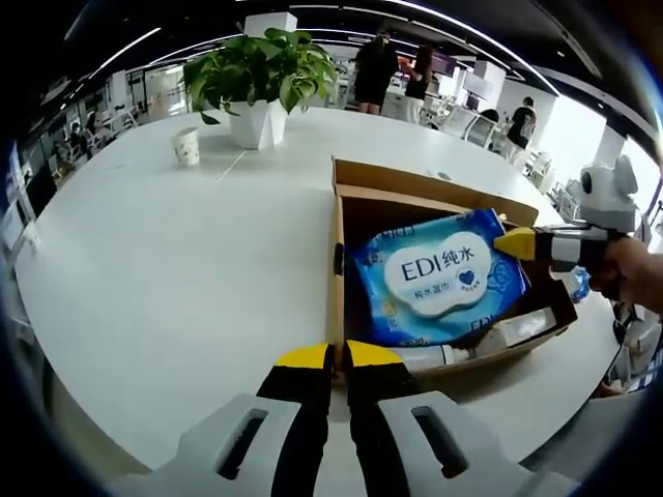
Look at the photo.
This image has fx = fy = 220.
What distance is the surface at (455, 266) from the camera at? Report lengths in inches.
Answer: around 7.3 inches
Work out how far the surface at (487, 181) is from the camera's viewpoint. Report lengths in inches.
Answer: around 21.8 inches
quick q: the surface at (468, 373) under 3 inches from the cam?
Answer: no
